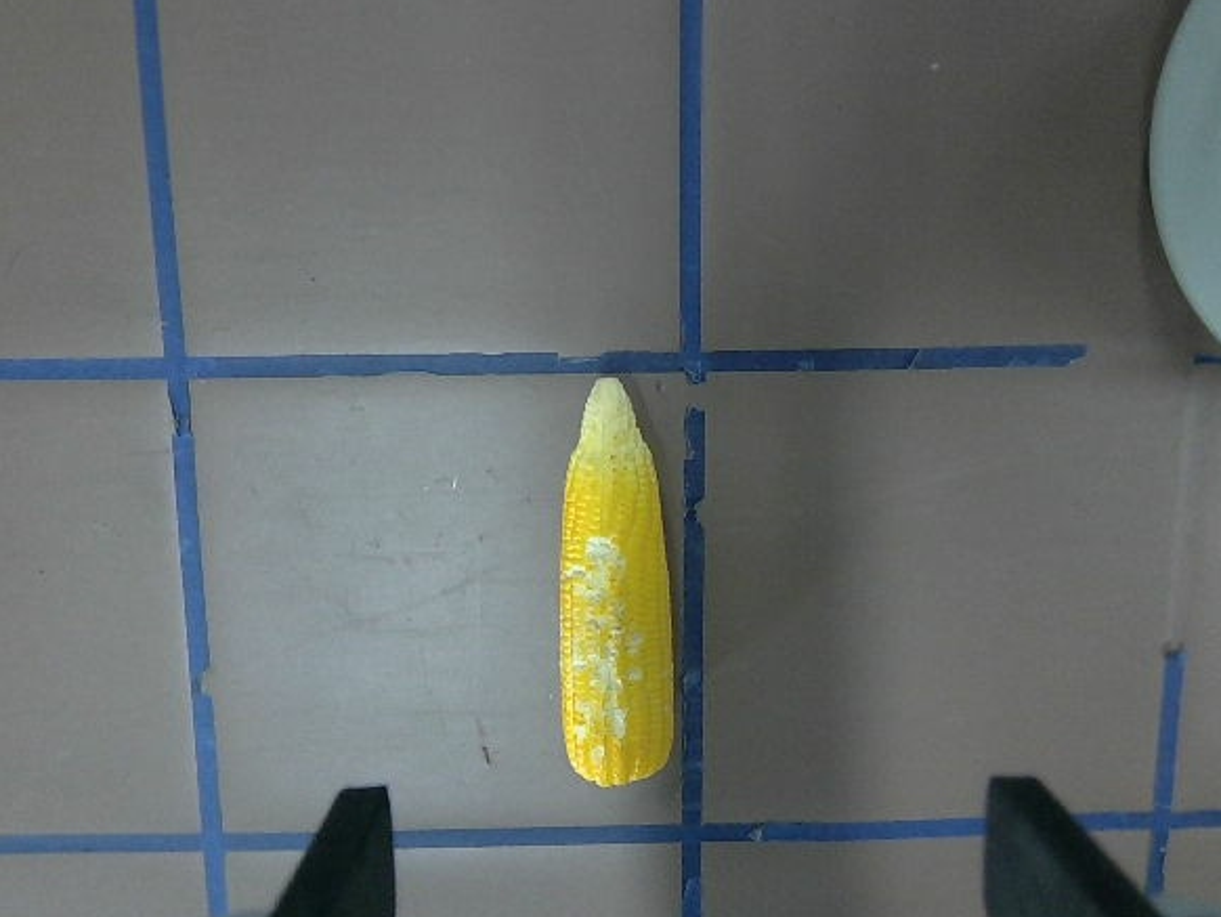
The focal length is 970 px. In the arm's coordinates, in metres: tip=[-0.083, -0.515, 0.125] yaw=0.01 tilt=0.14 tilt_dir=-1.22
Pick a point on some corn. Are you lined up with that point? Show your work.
Corn: at (615, 664)
Going straight down, the gripper lands at: (610, 448)
Offset right in the image: about 0.000 m
Offset up in the image: about -0.089 m
Image right, in the arm's axes = (cos(yaw), sin(yaw)) = (cos(0.01), sin(0.01)) = (1.000, 0.010)
Image up, in the arm's axes = (-sin(yaw), cos(yaw)) = (-0.010, 1.000)
Move = offset right * image right + offset up * image up = 0.000 * (1.000, 0.010) + (-0.089) * (-0.010, 1.000) = (0.001, -0.089) m
New position = tip + move = (-0.083, -0.515) + (0.001, -0.089) = (-0.082, -0.604) m
Distance to move = sqrt(0.001^2 + (-0.089)^2) = 0.089 m
Lined up (within 0.02 m)? 0.089 >= 0.02, so no
